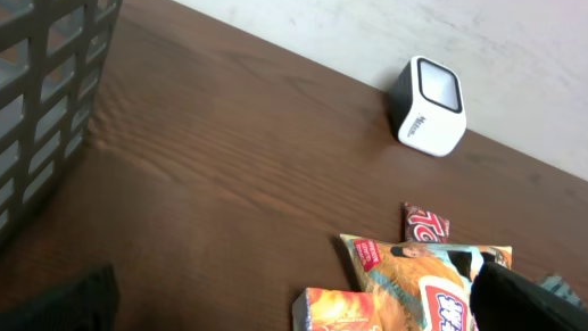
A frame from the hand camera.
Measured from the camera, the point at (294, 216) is 0.323 m away.
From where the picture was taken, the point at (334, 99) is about 0.513 m away.
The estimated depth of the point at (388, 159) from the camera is 0.457 m.
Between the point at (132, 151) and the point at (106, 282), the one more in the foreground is the point at (106, 282).
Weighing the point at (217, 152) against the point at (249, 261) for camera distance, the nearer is the point at (249, 261).
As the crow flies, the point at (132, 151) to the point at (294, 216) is 0.144 m.
